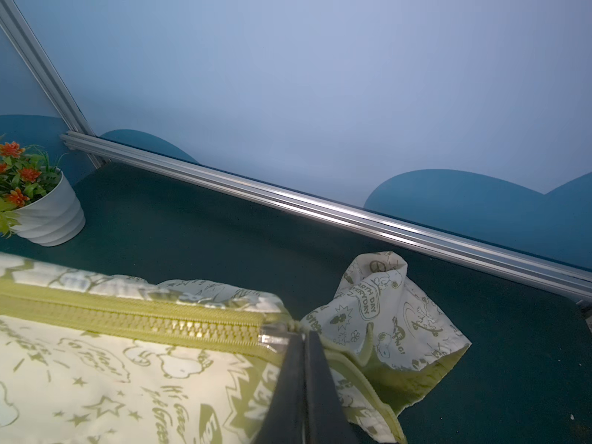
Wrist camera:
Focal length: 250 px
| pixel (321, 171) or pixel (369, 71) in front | Pixel (369, 71). |
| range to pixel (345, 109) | 14.9 inches. |
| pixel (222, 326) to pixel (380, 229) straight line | 15.4 inches. |
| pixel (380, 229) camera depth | 17.7 inches. |
